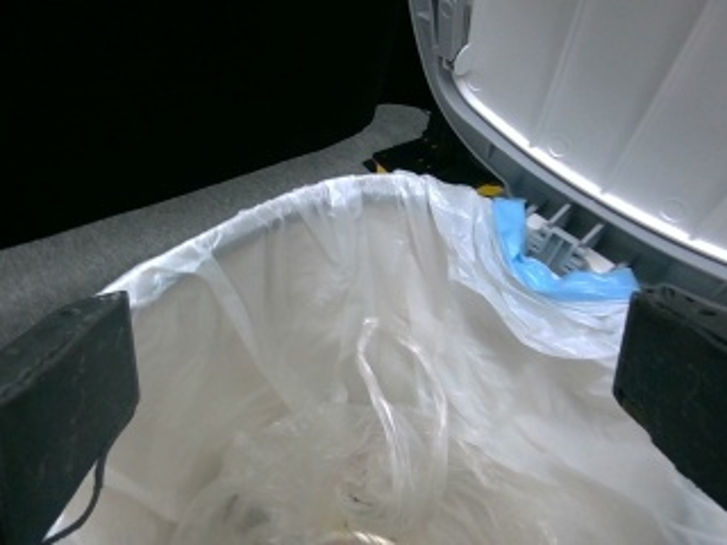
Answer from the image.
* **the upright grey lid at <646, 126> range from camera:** 6.4 inches
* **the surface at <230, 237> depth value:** 7.4 inches
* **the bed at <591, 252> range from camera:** Bed not visible
